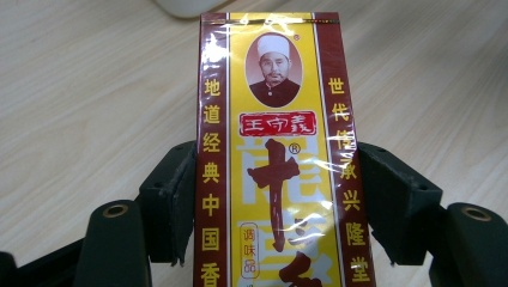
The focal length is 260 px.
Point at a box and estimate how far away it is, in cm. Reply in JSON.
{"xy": [280, 236], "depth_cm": 7.5}
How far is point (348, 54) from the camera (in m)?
0.190
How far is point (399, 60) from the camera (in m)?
0.188
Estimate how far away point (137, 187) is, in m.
0.147
